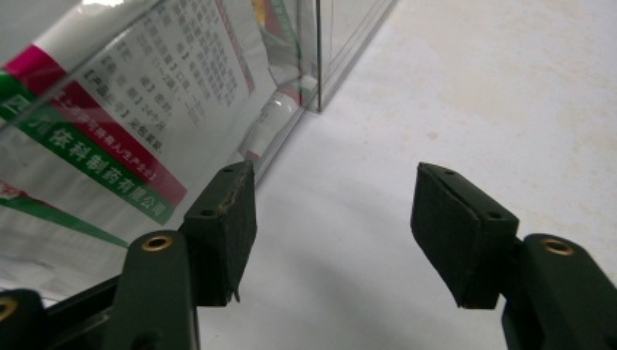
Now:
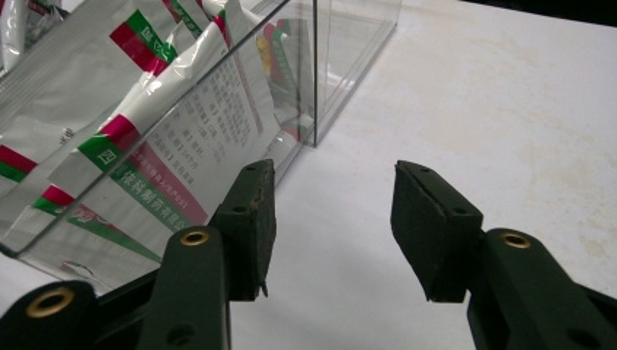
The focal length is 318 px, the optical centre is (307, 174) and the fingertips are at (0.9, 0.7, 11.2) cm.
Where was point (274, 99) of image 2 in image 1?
[268, 53]
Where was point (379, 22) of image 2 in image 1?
out of view
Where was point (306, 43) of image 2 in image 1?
out of view
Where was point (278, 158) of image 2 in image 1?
[276, 124]
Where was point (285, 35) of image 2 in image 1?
out of view
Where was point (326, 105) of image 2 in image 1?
[332, 65]
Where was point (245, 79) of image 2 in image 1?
[226, 16]
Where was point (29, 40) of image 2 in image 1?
out of view
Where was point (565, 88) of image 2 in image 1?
[612, 41]
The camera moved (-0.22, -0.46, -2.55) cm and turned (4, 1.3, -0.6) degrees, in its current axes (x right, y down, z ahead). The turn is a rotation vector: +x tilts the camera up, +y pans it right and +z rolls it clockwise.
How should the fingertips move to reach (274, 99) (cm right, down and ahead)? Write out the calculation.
In image 1: (268, 53)
Lens distortion: small
Without the rotation = (268, 53) rotated by (-4, -1.3, 0.6) degrees = (263, 77)
Disparity in y = 77 - 99 = -22 px
Pixels from centre = 77 - 174 = -97 px
Depth = (focal length × move down - pixels from centre × move ahead) / disparity = (318 × (-0.46) - (-97) × (-2.55)) / (-22) = (-146.28 - 247.35) / (-22) = -393.63 / (-22) = 17.9 cm
Right of the camera = (x - centre x) × depth / focal length = (274 - 307) × 17.9 / 318 = -1.9 cm
Down from the camera = (y - centre y) × depth / focal length = (99 - 174) × 17.9 / 318 = -4.2 cm
Offset = (right, down, depth) - fingertips = (-1.9, -4.2, 17.9) - (0.9, 0.7, 11.2) = (-2.8, -4.9, 6.7) cm
Between the fingers? no
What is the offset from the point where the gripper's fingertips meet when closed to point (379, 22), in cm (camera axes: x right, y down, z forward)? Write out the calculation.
In image 1: out of view, so can't triangulate
Depth by eye ≈ 30.6 cm
Right of the camera = (x - centre x) × depth / focal length = (379 - 307) × 30.6 / 318 = 6.9 cm
Down from the camera = (y - centre y) × depth / focal length = (22 - 174) × 30.6 / 318 = -14.6 cm
Offset = (right, down, depth) - fingertips = (6.9, -14.6, 30.6) - (0.9, 0.7, 11.2) = (6.0, -15.3, 19.4) cm
Between the fingers? no
